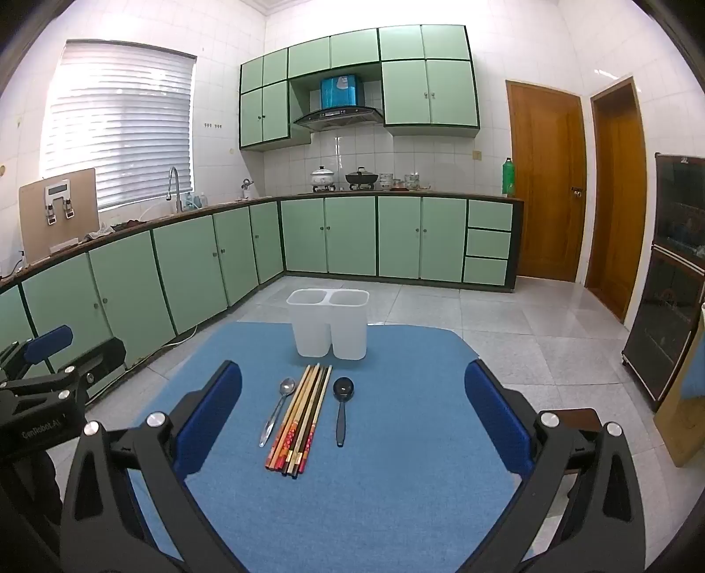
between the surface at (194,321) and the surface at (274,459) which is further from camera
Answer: surface at (194,321)
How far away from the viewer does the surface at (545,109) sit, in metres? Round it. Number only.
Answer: 1.6
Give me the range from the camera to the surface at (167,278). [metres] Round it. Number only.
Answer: 1.3
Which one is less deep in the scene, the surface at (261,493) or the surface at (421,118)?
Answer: surface at (261,493)
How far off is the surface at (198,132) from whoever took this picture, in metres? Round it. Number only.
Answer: 1.8
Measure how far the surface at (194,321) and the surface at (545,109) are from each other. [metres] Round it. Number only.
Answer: 3.4
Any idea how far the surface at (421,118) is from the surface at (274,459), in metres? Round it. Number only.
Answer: 2.2
